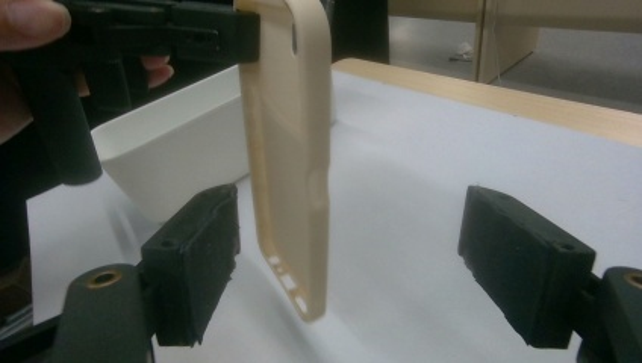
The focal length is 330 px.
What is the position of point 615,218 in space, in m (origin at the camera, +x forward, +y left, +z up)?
(0.241, -0.218, -0.026)

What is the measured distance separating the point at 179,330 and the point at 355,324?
0.583ft

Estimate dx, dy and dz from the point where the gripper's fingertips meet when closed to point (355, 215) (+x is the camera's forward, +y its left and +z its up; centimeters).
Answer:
(19.1, -2.4, -2.2)

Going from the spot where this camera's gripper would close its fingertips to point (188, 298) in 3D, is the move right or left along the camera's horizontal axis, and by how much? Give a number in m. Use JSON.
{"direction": "left", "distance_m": 0.036}

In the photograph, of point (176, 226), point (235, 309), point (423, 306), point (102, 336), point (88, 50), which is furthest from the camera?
point (235, 309)

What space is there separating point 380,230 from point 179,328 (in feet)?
0.755

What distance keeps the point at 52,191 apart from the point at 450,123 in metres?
0.544

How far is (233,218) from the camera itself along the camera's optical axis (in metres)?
0.091

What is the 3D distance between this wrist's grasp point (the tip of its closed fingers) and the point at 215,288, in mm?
50

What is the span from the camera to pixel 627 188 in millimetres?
259

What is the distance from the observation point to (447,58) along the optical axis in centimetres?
211.1

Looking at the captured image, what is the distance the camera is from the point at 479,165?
31.8 cm

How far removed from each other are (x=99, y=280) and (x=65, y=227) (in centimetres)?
41.1

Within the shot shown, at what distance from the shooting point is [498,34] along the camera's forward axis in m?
1.660

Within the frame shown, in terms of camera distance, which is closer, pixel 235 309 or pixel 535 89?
pixel 235 309

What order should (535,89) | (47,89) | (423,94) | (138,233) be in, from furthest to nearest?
1. (535,89)
2. (423,94)
3. (138,233)
4. (47,89)

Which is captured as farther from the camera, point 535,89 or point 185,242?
point 535,89

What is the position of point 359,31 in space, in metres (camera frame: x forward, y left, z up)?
(1.378, -0.168, 0.640)

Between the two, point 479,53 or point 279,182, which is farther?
point 479,53

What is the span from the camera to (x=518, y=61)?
6.221 ft

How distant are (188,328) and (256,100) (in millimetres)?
129

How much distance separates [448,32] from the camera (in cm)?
245.1

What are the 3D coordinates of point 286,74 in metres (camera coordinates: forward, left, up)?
(0.135, 0.013, 0.045)

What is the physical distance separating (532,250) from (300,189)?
9.3 cm

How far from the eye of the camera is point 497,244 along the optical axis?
0.082 meters

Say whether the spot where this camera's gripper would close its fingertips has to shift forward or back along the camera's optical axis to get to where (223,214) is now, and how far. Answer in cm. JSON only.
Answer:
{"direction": "back", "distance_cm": 2.8}

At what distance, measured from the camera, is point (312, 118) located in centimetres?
12.3
